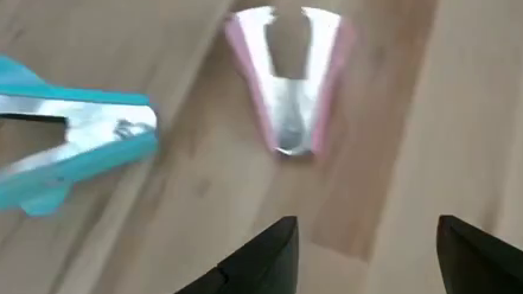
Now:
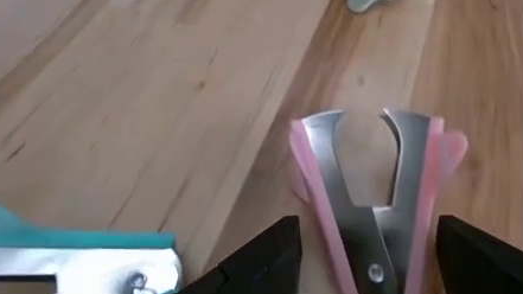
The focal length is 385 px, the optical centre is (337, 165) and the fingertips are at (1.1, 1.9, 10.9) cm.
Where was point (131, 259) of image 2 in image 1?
[119, 110]
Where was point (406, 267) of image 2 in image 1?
[312, 122]
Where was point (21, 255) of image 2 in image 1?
[43, 103]
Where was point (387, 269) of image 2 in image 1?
[299, 123]
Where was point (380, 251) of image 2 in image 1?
[295, 110]
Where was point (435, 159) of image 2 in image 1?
[342, 48]
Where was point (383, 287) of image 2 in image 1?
[296, 134]
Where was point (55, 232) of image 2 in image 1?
[66, 90]
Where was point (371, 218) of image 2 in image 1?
[288, 86]
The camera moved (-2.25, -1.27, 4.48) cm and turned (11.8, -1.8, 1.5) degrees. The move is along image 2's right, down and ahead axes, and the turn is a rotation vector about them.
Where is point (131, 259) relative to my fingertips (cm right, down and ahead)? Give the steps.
Match in image 1: (119, 110)
Lens distortion: small
Without the rotation = (119, 110) rotated by (-11.8, 1.8, -1.5) degrees = (136, 195)
Disparity in y = 195 - 259 = -64 px
Pixels from centre = 195 - 165 = 30 px
Depth = (focal length * move down - pixels from centre * move ahead) / disparity = (385 * (-1.27) - 30 * 4.48) / (-64) = (-488.95 - 134.4) / (-64) = -623.35 / (-64) = 9.7 cm
Right of the camera = (x - centre x) * depth / focal length = (131 - 337) * 9.7 / 385 = -5.2 cm
Down from the camera = (y - centre y) * depth / focal length = (259 - 165) * 9.7 / 385 = 2.4 cm
From the fingertips = (right, down, depth) - fingertips = (-5.2, 2.4, 9.7) - (1.1, 1.9, 10.9) = (-6.3, 0.5, -1.2) cm
If I closed now, would that point be between the fingertips? no
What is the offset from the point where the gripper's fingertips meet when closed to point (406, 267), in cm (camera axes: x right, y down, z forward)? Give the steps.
Match in image 1: (312, 122)
Lens distortion: small
Without the rotation = (312, 122) rotated by (-11.8, 1.8, -1.5) degrees = (324, 202)
Disparity in x = 324 - 406 = -82 px
Pixels from centre = 324 - 337 = -13 px
Depth = (focal length * move right - pixels from centre * move ahead) / disparity = (385 * (-2.25) - (-13) * 4.48) / (-82) = (-866.25 - (-58.24)) / (-82) = -808.01 / (-82) = 9.9 cm
Right of the camera = (x - centre x) * depth / focal length = (406 - 337) * 9.9 / 385 = 1.8 cm
Down from the camera = (y - centre y) * depth / focal length = (267 - 165) * 9.9 / 385 = 2.6 cm
From the fingertips = (right, down, depth) - fingertips = (1.8, 2.6, 9.9) - (1.1, 1.9, 10.9) = (0.7, 0.7, -1.0) cm
If I closed now, would that point be between the fingertips? yes
